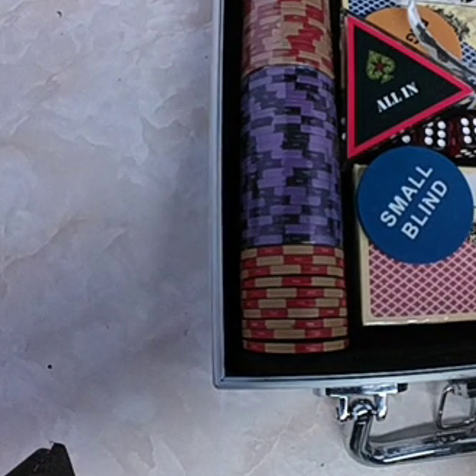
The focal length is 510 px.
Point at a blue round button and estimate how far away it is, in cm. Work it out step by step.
Position in the image: (415, 210)
Edges: (415, 148), (415, 264)
Size in the image = 264 - 148 = 116 px
Real size ≈ 4.7 cm
Depth = focal length * real size / size in the image = 510 * 4.7 / 116 = 20.7 cm
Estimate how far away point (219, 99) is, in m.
0.199
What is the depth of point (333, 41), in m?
0.211
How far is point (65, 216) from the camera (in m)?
0.219
